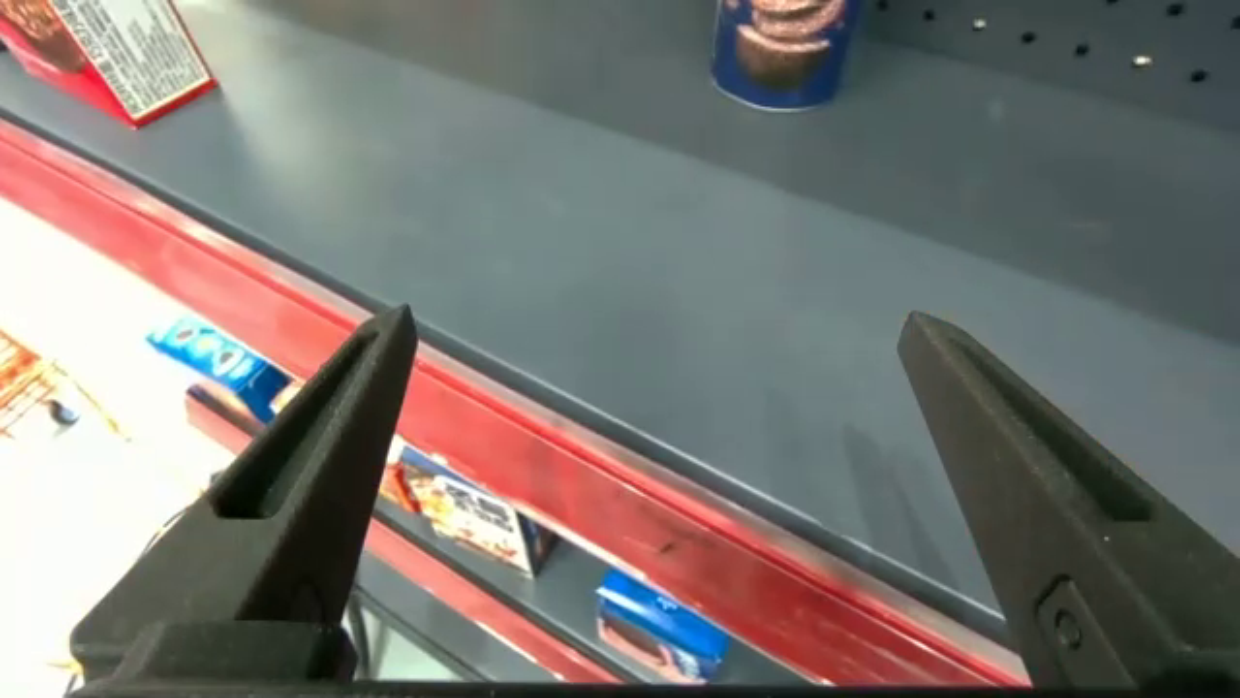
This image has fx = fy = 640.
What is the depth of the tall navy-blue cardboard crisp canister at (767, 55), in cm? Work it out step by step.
Real size ≈ 6.2 cm
Endpoints: (713, 55), (845, 55)
Size in the image = 845 − 713 = 132 px
Distance = focal length × real size ÷ size in the image = 640 × 6.2 ÷ 132 = 30.1 cm
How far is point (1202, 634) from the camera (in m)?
0.064
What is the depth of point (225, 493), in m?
0.078
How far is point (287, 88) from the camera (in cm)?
32.0
